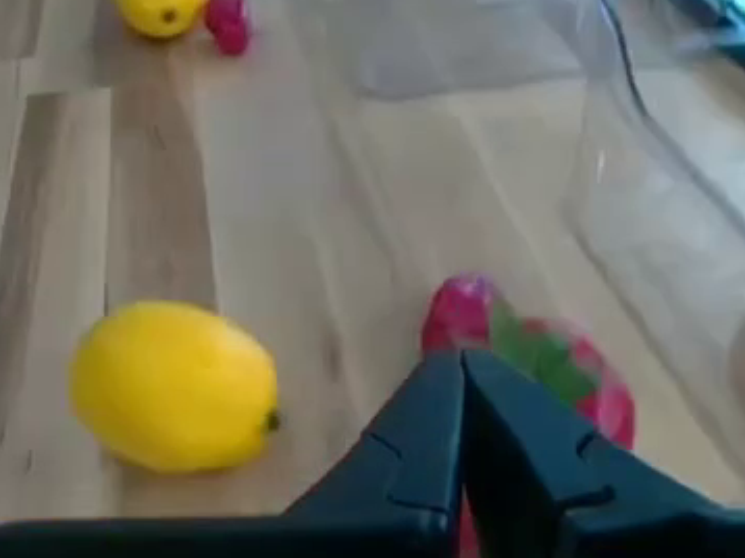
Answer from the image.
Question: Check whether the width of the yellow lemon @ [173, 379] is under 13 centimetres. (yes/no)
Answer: yes

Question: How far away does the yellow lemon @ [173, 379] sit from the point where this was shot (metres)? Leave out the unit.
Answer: 0.20

